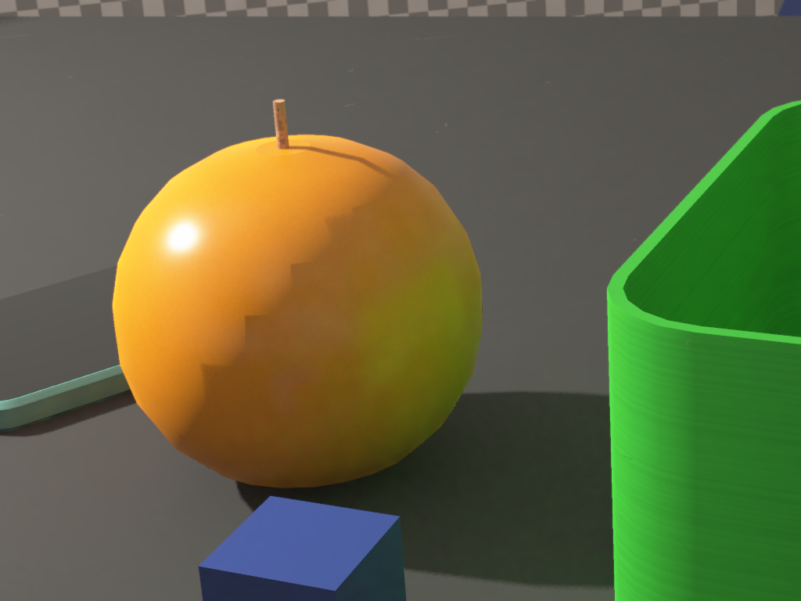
The real-world distance between the spot at 151,83 and the spot at 723,590 is approximately 49.5 cm.
The real-world distance between the spot at 447,351 and the spot at 748,32 is approximately 43.3 cm.
The real-world distance between the spot at 139,54 and the spot at 753,299 is approximately 46.4 cm.
Looking through the camera, the spot at 139,54 is about 78.6 cm away.
The spot at 151,83 is at a depth of 73.4 cm.
Along the camera's viewing axis, the spot at 753,299 is 38.2 cm out.
The camera sees the spot at 192,246 at a depth of 34.6 cm.
In camera coordinates, the spot at 447,351 has a depth of 35.6 cm.
